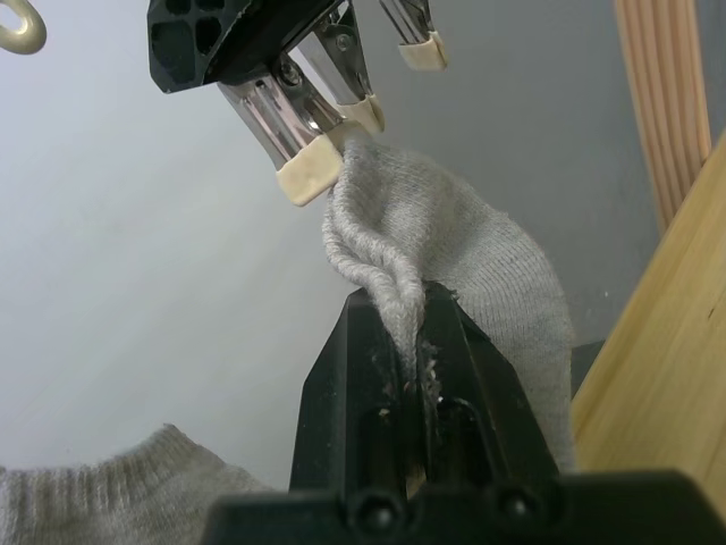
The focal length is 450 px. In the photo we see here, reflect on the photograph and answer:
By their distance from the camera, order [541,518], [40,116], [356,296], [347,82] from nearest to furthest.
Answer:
[541,518], [356,296], [347,82], [40,116]

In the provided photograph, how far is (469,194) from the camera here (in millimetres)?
122

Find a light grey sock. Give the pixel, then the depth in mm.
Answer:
[454, 244], 114 mm

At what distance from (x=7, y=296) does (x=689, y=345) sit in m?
0.825

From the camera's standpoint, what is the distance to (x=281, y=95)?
0.108 m

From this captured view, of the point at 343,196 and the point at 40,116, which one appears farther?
the point at 40,116

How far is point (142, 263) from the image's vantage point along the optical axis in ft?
2.518

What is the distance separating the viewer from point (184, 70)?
0.321 ft

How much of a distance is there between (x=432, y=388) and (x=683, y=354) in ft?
0.732

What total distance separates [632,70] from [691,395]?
0.783 feet

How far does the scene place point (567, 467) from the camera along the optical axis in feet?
0.320

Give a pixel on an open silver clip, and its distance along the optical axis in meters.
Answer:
[307, 126], 0.111 meters

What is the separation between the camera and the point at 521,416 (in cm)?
6.4

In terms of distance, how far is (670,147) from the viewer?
0.345 metres

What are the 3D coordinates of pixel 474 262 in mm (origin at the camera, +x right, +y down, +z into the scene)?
(27, -1, 112)

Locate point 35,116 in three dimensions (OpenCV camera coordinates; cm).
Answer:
(-48.9, -22.3, 65.3)

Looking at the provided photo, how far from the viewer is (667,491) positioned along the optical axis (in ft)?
0.167

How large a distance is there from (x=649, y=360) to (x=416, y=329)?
21.2 cm

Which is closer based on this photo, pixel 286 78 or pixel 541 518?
pixel 541 518
